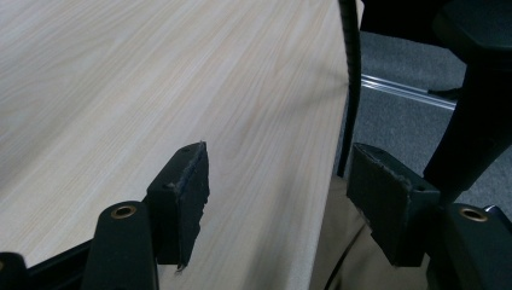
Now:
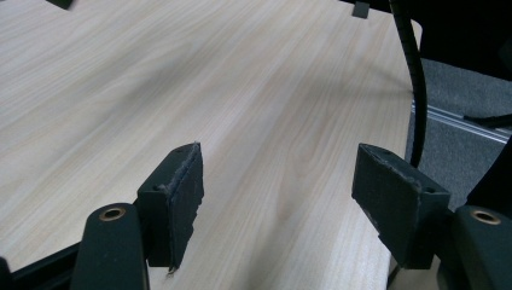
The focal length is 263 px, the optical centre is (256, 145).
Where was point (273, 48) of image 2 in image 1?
[205, 37]
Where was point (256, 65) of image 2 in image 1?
[185, 57]
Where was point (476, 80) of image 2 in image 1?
[439, 54]
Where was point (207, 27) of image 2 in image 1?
[133, 18]
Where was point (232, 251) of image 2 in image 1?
hidden
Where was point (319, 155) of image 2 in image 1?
[245, 149]
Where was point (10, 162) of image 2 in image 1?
out of view
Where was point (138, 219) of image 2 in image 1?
on the gripper
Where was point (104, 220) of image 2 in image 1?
on the gripper
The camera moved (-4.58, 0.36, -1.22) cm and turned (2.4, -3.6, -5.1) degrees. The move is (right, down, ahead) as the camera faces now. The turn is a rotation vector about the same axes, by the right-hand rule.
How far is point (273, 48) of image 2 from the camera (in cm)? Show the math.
Same point in image 1: (205, 37)
Lens distortion: small
Corrected for the turn = (205, 37) rotated by (-2.4, 3.6, 5.1) degrees = (232, 47)
Parallax in x = 232 − 273 = -41 px
Pixels from centre = 232 − 256 = -24 px
Depth = (focal length × move right − pixels from centre × move ahead) / parallax = (263 × (-4.58) − (-24) × (-1.22)) / (-41) = (-1204.54 − 29.28) / (-41) = -1233.82 / (-41) = 30.1 cm
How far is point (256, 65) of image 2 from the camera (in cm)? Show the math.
Same point in image 1: (185, 57)
Lens distortion: small
Corrected for the turn = (185, 57) rotated by (-2.4, 3.6, 5.1) degrees = (211, 65)
Parallax in x = 211 − 256 = -45 px
Pixels from centre = 211 − 256 = -45 px
Depth = (focal length × move right − pixels from centre × move ahead) / parallax = (263 × (-4.58) − (-45) × (-1.22)) / (-45) = (-1204.54 − 54.9) / (-45) = -1259.44 / (-45) = 28.0 cm
